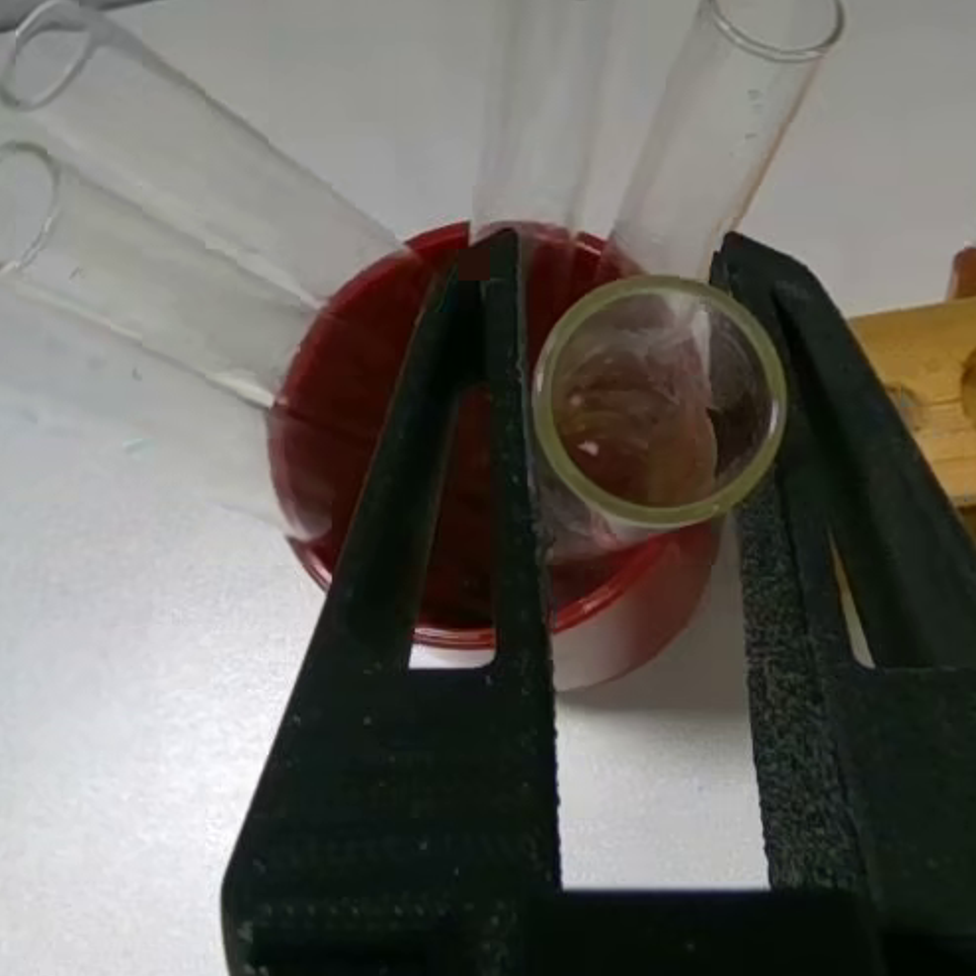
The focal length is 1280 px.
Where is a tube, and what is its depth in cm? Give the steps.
Position in the image: (684, 196)
Edge pixels: (664, 97), (779, 143)
Size in the image = sqrt((779 - 664)^2 + (143 - 97)^2) = 124 px
Physical size: about 1.9 cm
Distance = focal length * physical size / size in the image = 1280 * 1.9 / 124 = 19.6 cm
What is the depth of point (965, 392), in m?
0.222
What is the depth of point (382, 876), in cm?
7.1
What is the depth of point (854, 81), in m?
0.351
